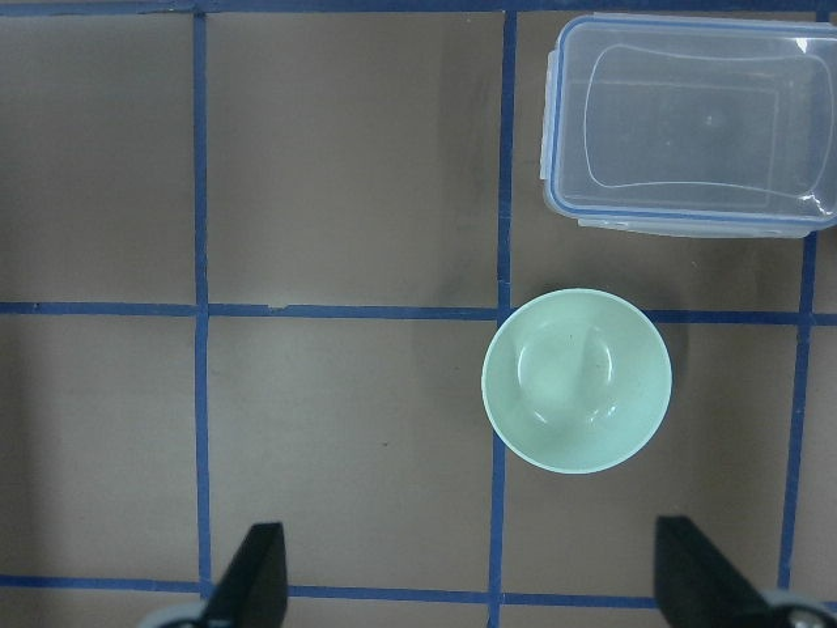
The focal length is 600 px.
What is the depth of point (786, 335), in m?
0.474
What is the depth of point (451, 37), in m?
0.466
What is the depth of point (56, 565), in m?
0.514
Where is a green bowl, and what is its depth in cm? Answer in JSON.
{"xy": [577, 369], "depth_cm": 47.8}
